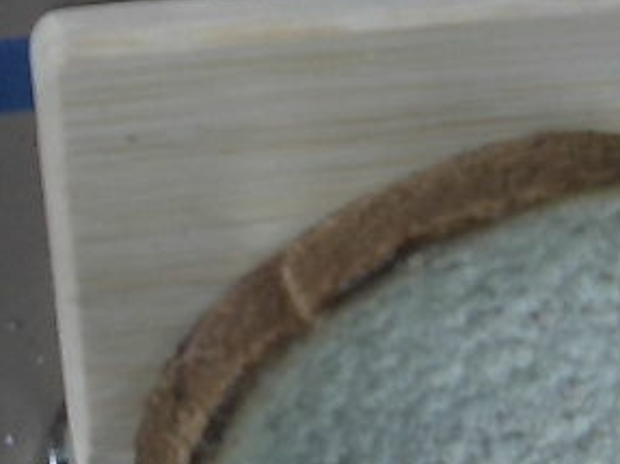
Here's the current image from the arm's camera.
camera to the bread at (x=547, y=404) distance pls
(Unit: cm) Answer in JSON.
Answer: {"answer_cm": 13.9}
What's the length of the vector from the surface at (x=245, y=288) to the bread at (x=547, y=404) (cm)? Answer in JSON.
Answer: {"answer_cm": 4.4}
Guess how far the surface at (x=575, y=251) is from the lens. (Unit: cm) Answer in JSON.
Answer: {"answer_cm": 12.9}
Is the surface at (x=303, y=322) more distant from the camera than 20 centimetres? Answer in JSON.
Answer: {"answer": false}
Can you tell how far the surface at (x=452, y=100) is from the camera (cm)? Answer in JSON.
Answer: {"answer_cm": 13.3}
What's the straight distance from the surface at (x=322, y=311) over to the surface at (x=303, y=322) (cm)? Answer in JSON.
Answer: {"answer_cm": 0.3}
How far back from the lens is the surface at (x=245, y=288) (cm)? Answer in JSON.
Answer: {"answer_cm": 13.2}
